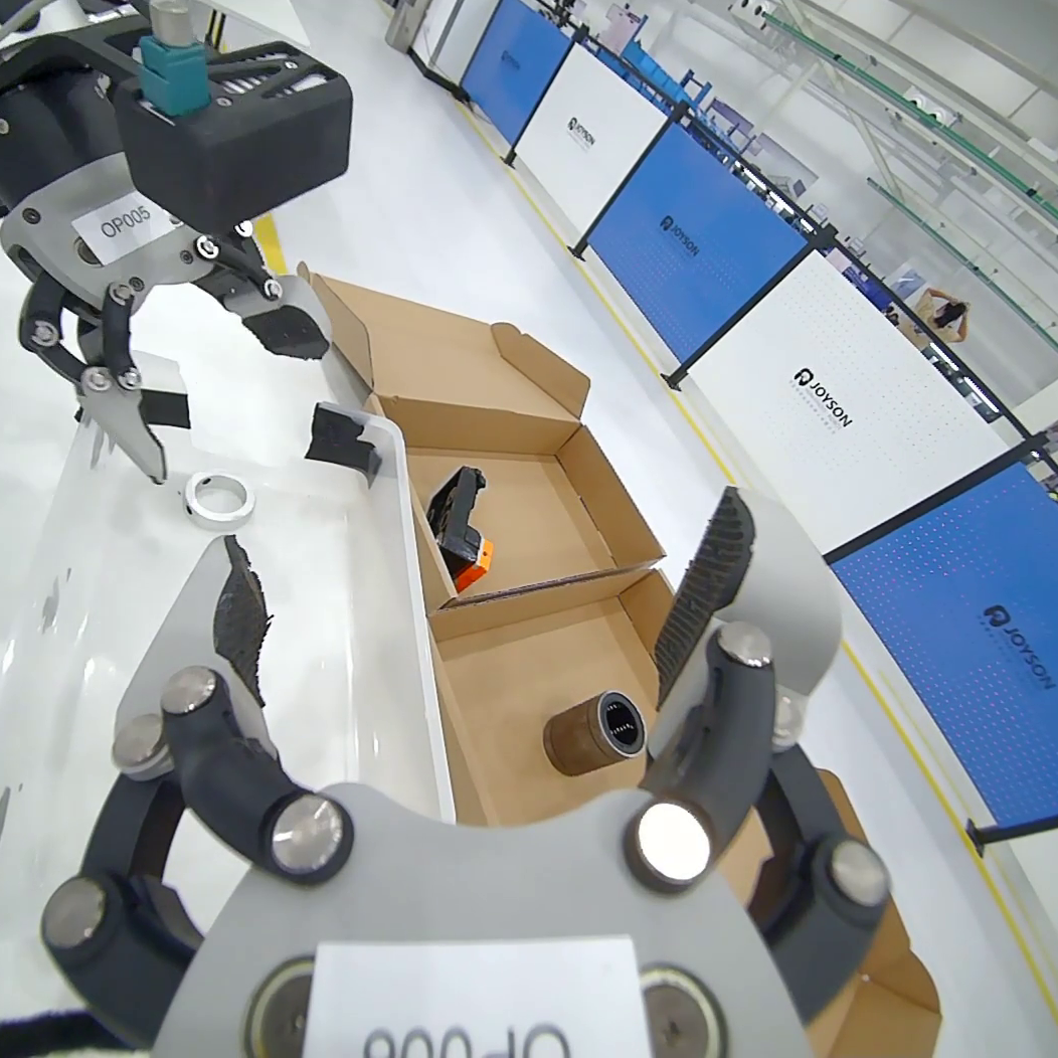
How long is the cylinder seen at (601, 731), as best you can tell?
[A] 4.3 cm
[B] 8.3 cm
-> B
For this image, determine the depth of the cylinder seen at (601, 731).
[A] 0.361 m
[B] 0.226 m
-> A
